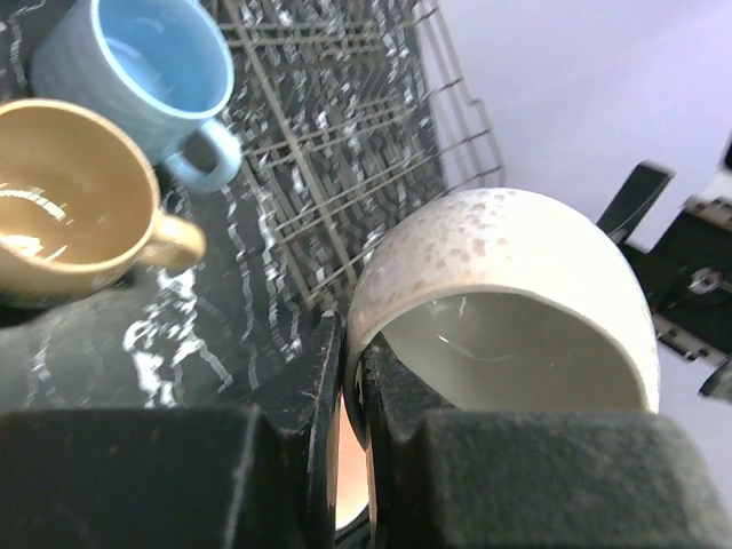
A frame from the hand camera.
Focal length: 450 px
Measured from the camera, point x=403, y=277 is 11.5 cm away.
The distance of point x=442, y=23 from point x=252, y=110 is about 52.6 cm.
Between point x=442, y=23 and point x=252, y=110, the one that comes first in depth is point x=252, y=110.
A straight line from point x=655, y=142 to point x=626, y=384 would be 61.4 cm long.
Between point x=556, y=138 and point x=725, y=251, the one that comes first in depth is point x=725, y=251.
